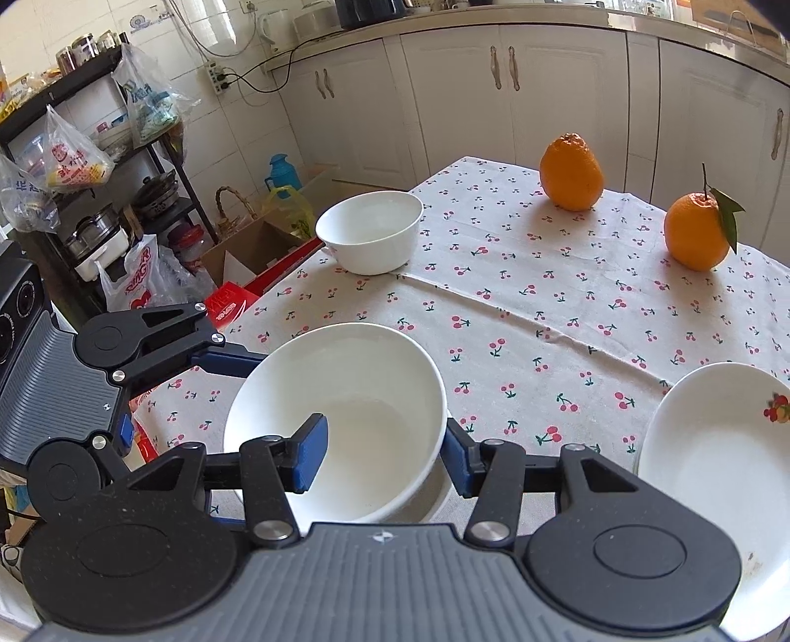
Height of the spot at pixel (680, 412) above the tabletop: 2.9 cm
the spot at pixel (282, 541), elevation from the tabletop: 17.0 cm
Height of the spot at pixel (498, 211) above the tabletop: 0.0 cm
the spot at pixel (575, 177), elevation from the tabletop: 5.1 cm
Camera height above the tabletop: 22.7 cm
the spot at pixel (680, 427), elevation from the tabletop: 1.8 cm
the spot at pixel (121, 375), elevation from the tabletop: 13.3 cm
